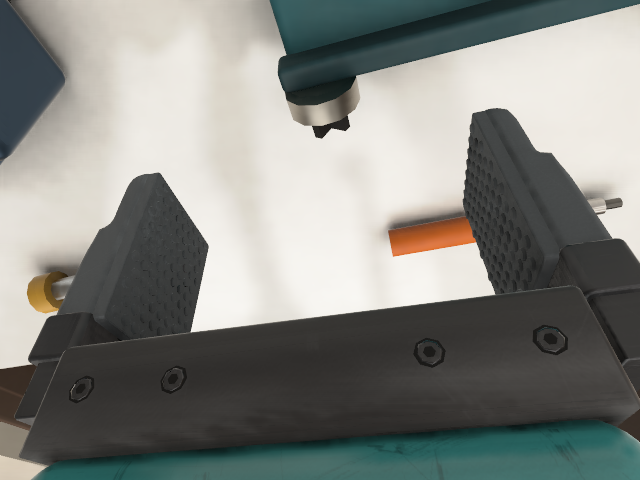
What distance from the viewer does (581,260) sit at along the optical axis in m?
0.071

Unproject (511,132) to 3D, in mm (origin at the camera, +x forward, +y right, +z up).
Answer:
(99, 49, 27)

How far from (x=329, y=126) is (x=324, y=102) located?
0.018m

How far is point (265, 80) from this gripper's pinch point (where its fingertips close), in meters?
0.079

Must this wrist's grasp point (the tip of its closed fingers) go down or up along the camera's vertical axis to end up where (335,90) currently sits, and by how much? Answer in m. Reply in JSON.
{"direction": "up", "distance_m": 0.033}

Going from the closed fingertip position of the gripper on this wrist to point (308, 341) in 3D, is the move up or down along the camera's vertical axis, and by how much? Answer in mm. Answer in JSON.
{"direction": "down", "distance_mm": 34}

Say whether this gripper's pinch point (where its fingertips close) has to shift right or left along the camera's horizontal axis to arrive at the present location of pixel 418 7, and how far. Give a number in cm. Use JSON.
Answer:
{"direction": "right", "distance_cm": 3.2}

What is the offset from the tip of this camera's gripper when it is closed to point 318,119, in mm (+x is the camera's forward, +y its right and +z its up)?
(3, 0, 24)

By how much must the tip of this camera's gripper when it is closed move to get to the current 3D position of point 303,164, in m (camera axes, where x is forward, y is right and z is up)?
(0.087, -0.009, 0.025)

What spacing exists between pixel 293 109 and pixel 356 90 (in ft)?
0.074

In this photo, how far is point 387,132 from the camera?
20.3 cm

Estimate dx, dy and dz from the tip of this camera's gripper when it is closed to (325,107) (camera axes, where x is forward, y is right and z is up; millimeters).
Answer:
(-1, 2, 27)

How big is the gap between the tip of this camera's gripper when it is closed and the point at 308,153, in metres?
0.087

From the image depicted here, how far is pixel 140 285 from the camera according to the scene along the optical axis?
0.104 metres

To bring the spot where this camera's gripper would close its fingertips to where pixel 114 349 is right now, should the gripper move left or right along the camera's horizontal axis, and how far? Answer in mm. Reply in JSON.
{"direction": "left", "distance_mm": 39}

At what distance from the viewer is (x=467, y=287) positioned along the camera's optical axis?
0.318 m

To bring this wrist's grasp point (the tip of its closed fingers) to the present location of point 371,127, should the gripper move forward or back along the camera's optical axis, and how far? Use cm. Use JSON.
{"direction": "forward", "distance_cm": 7.0}

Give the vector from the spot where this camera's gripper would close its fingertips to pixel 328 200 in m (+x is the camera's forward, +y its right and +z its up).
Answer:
(0.109, 0.005, 0.007)

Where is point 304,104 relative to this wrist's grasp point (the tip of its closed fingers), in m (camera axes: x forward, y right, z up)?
(0.000, -0.005, 0.028)

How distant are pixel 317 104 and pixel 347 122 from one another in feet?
0.061
